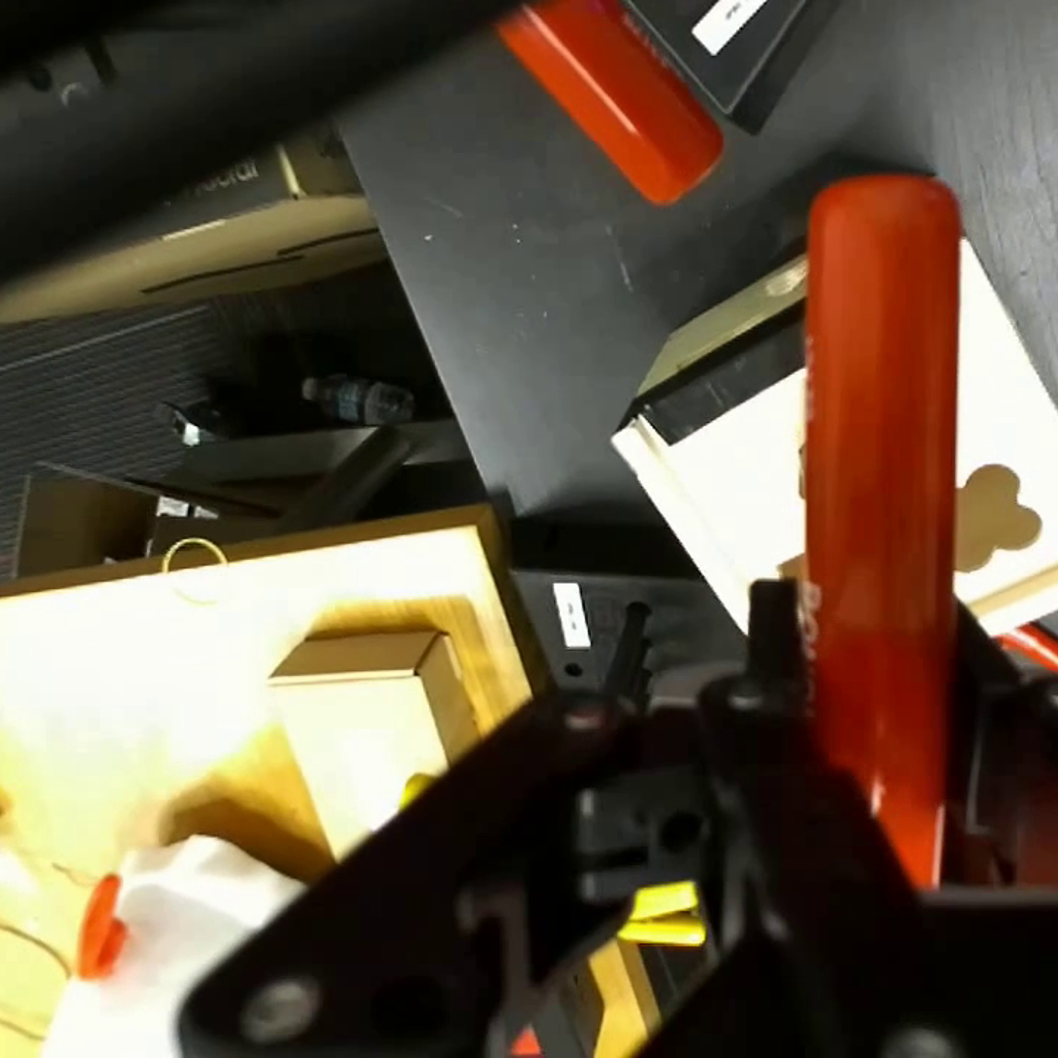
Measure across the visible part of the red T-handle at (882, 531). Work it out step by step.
Physical size ~ 1.9 cm
Endpoints: (806, 530), (954, 532)
Apparent size = sqrt((954 - 806)**2 + (532 - 530)**2) = 148 px
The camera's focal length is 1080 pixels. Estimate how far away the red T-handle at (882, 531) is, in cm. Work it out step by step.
Depth = focal length * physical size / apparent size = 1080 * 1.9 / 148 = 13.9 cm
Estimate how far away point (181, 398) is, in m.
1.51
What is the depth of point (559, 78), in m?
0.19
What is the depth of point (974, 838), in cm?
15.0
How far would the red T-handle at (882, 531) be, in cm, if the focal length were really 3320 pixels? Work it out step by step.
Depth = focal length * physical size / apparent size = 3320 * 1.9 / 148 = 42.6 cm
